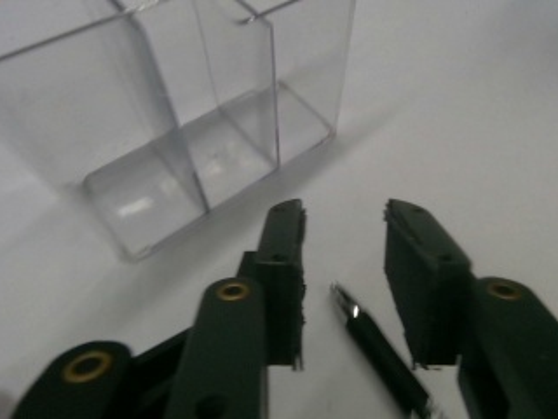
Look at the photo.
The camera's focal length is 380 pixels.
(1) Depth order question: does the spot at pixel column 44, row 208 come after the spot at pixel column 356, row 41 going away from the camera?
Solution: no
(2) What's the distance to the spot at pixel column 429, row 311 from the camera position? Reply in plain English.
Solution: The z-distance from the camera to the spot at pixel column 429, row 311 is 2.9 inches.
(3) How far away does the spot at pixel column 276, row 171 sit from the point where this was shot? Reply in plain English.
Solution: Looking through the camera, the spot at pixel column 276, row 171 is about 7.7 inches away.
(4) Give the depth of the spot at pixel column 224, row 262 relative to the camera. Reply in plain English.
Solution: The camera is separated from the spot at pixel column 224, row 262 by 6.7 inches.
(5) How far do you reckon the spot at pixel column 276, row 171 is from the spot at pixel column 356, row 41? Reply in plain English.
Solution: A string stretched from the spot at pixel column 276, row 171 to the spot at pixel column 356, row 41 would measure 4.9 inches.
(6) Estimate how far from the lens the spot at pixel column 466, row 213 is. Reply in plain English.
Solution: The distance from the camera to the spot at pixel column 466, row 213 comes out to 7.1 inches.
